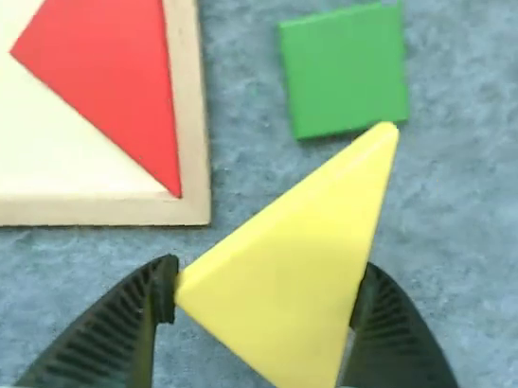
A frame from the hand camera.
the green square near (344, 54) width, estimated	3.3 cm
